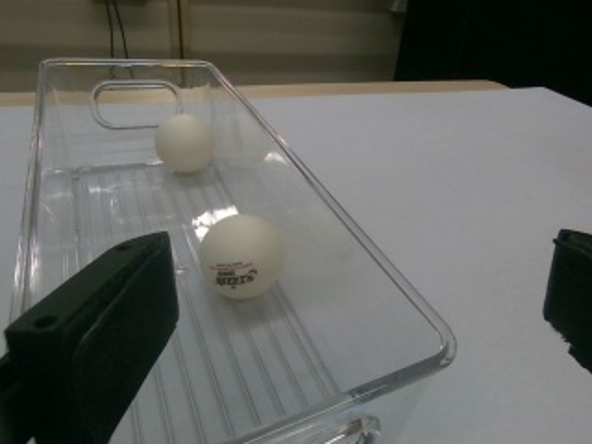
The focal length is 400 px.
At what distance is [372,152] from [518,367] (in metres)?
0.223

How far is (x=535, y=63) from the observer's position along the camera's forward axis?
104.6 cm

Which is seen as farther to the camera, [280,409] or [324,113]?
[324,113]

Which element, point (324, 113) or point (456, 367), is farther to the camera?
point (324, 113)

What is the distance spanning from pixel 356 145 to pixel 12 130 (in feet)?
0.918

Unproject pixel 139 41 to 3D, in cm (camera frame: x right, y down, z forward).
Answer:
(-51.7, -59.9, 135.9)

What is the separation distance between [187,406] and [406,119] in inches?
14.79

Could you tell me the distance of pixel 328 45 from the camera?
1627mm

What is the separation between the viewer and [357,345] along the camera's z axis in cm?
19.0

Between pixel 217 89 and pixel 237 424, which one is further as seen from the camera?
pixel 217 89

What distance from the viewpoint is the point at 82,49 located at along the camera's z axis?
4.249 ft

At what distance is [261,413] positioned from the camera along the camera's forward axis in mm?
161

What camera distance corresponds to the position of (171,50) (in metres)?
1.414

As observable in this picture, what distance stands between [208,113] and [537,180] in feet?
0.964

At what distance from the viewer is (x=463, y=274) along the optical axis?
0.239 meters

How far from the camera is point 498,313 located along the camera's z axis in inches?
8.49

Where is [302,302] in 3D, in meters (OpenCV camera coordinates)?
(0.004, 0.042, 0.208)

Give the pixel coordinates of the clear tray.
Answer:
(391, 306)
